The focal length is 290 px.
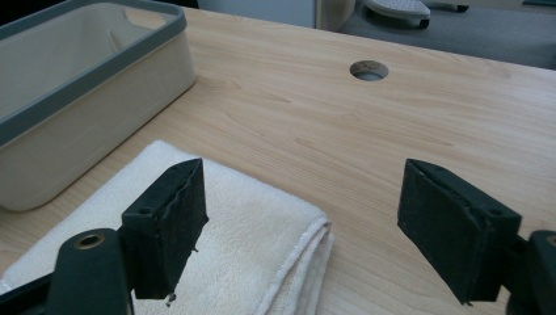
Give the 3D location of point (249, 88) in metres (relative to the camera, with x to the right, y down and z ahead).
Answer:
(-0.034, -0.087, 0.357)

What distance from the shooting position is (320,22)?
1419mm

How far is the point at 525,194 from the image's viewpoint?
0.751 feet

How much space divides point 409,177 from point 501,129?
263 millimetres

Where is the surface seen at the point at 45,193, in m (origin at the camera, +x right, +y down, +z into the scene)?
(-0.207, 0.032, 0.253)

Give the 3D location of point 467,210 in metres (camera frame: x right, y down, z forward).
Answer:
(0.046, 0.013, 0.069)

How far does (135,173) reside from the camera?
0.647 feet

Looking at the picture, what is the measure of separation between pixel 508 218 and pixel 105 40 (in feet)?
1.65

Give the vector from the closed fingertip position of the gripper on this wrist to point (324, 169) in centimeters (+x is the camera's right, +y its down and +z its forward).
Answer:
(3.5, 0.2, 14.9)

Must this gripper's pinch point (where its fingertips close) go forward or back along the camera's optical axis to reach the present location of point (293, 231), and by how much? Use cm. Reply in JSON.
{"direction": "forward", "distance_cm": 5.6}

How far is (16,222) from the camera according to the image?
248mm

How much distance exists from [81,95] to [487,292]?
29.4cm

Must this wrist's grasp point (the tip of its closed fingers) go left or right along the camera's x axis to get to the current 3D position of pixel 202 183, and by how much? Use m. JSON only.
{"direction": "left", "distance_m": 0.033}

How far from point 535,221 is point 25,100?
1.789ft

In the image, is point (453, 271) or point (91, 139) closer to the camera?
point (453, 271)

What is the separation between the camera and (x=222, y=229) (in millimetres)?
178

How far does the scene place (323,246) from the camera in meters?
0.18

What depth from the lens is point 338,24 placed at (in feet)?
5.42

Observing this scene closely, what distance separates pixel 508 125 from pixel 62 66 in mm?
539

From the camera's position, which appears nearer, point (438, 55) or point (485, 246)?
point (485, 246)

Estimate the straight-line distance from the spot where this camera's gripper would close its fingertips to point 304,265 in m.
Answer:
0.07

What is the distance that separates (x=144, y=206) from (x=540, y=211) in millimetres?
281

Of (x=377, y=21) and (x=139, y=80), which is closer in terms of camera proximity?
(x=139, y=80)

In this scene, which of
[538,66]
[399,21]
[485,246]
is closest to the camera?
[485,246]

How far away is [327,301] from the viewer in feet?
0.62

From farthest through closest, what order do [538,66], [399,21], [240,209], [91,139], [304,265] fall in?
[399,21] → [538,66] → [91,139] → [240,209] → [304,265]

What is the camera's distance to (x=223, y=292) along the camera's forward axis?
157 mm
